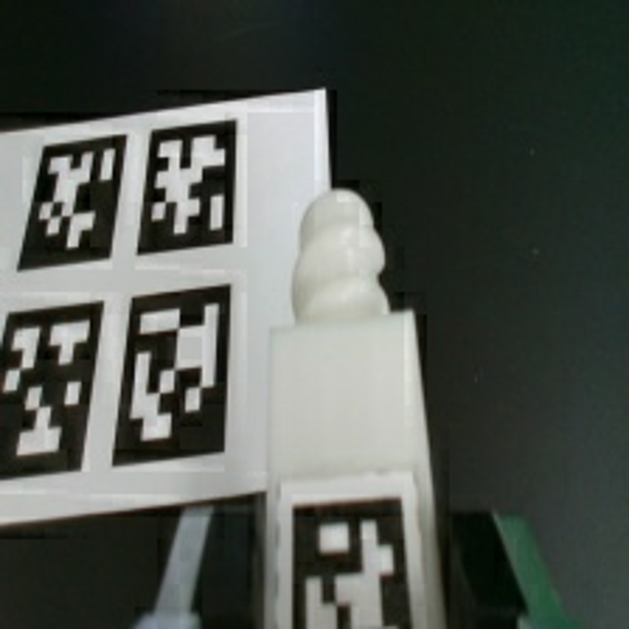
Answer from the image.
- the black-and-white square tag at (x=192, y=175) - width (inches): 2
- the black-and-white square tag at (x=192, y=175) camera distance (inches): 9
